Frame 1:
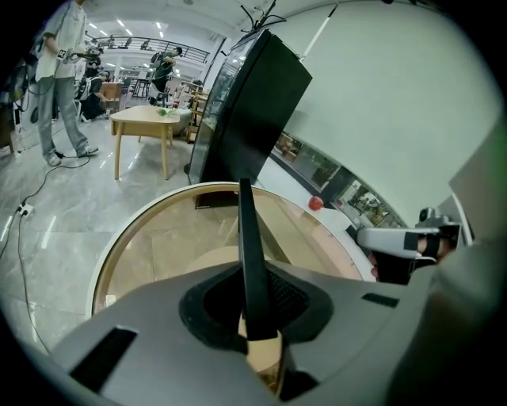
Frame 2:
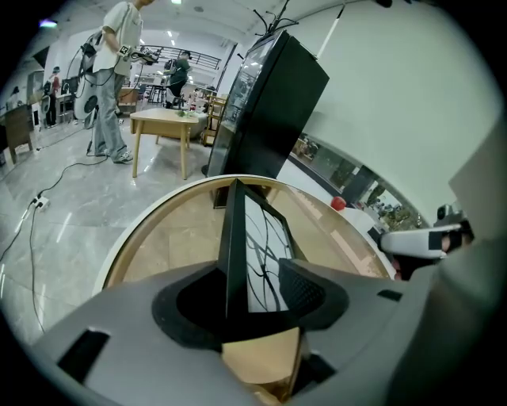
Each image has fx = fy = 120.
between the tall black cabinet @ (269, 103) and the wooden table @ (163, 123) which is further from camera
The wooden table.
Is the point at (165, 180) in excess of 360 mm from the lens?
Yep.
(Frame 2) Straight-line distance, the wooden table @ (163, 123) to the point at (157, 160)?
562 mm.
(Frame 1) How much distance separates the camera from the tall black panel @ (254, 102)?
469 mm.
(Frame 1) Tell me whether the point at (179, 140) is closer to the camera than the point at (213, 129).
Nope.
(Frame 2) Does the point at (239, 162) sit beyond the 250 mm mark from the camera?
Yep.
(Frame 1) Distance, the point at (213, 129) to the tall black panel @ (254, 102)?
231 mm.
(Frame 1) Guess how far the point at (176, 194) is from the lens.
225 mm.
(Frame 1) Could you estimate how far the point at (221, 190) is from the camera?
329 mm.
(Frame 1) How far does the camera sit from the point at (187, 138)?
1590 mm.
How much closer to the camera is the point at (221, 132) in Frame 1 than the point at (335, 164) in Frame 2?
299 mm.
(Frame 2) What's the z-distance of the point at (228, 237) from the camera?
93 mm.
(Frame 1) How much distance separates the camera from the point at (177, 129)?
1493 mm.
